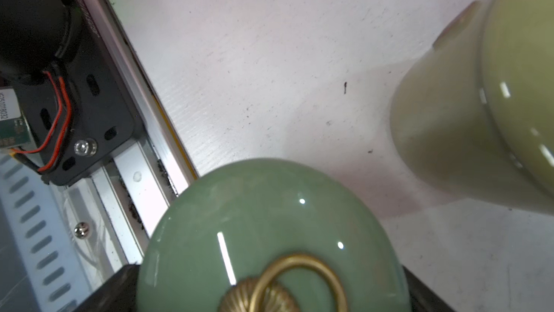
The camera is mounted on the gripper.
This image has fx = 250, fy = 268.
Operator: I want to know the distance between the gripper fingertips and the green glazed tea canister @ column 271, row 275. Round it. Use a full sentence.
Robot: The distance from the fingertips to the green glazed tea canister @ column 271, row 275 is 0.04 meters.
